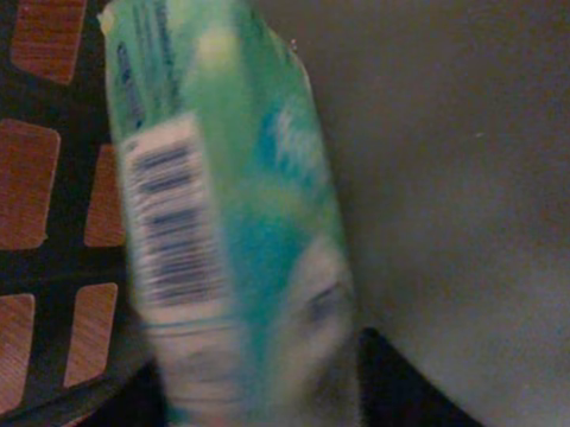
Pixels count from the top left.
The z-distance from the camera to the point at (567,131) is 3.4 in.
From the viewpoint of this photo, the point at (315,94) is 4.2 in away.
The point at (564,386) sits 3.4 in from the camera.
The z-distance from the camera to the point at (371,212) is 4.0 in.
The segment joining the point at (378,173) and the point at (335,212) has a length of 0.6 in.
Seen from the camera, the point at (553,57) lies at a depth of 3.5 in.
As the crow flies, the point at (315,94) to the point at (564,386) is 3.7 in.
